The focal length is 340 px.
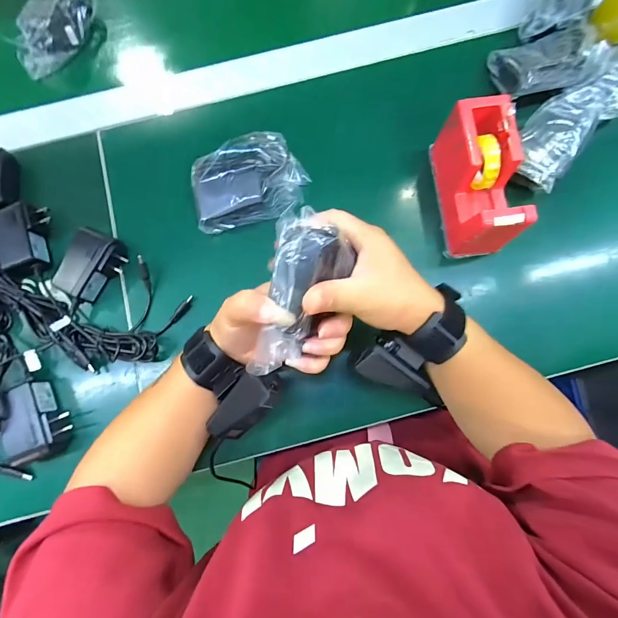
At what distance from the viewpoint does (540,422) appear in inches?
11.11

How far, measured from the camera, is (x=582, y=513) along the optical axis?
20.3 centimetres

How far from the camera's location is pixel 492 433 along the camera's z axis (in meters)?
0.29

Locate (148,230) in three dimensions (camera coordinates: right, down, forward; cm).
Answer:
(-19.1, -9.3, 40.7)

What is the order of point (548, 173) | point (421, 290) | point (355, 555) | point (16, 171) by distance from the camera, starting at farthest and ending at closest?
point (16, 171) → point (548, 173) → point (421, 290) → point (355, 555)

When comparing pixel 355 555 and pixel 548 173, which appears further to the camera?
pixel 548 173

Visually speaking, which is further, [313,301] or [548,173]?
[548,173]

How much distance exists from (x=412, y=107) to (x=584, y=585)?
453 millimetres

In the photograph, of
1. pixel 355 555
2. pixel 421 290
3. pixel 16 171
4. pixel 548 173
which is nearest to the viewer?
pixel 355 555

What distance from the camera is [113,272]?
36.0 cm

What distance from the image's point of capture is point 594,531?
0.19 m

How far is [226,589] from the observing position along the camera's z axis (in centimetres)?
19.7

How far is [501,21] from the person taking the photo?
41.0 centimetres

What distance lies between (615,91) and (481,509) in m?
0.44

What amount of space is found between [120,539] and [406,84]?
0.52 meters

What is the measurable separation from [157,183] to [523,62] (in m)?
0.44

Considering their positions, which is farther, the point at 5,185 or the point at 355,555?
the point at 5,185

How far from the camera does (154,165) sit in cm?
43.0

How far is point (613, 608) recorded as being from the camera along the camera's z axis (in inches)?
6.18

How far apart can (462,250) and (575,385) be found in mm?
572

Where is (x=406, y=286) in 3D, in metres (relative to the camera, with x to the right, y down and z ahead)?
(0.071, -0.016, 0.248)

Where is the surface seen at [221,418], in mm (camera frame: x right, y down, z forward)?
(-71, 89, 279)

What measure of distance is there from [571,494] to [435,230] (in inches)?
10.35
